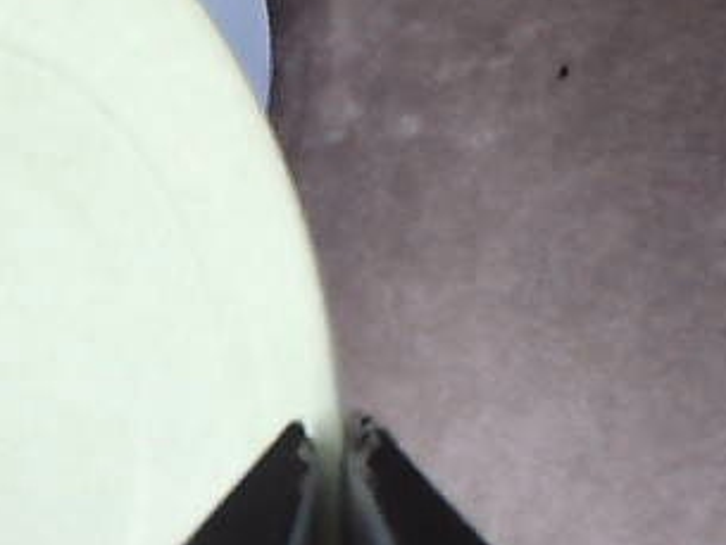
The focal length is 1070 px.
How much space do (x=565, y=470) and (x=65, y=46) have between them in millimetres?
238

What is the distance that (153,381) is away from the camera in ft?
0.522

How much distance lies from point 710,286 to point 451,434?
0.097 m

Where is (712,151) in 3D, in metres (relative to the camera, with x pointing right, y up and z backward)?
(0.107, 0.037, -0.329)

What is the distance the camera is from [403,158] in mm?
371

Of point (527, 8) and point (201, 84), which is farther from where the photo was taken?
point (527, 8)

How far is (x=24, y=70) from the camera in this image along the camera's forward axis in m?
0.163

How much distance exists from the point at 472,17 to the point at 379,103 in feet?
0.142

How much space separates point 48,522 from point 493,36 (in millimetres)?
242

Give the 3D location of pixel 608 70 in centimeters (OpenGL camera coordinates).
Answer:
(7.8, 6.5, -34.3)

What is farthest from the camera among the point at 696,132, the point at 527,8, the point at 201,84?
the point at 527,8

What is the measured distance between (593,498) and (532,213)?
9.3 cm

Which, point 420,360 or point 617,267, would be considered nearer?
point 617,267

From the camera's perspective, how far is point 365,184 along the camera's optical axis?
1.235ft

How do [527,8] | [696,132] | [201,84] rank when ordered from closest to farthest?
[201,84]
[696,132]
[527,8]

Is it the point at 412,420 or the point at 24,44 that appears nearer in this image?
the point at 24,44

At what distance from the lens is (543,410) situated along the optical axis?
1.145ft

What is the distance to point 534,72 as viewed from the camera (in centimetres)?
35.3

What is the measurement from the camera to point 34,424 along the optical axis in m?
0.169

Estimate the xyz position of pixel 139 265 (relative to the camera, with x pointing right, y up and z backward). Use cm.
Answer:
(-3.3, 0.1, -15.9)

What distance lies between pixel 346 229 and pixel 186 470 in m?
0.227

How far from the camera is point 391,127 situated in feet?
1.224

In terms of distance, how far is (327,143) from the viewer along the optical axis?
383mm
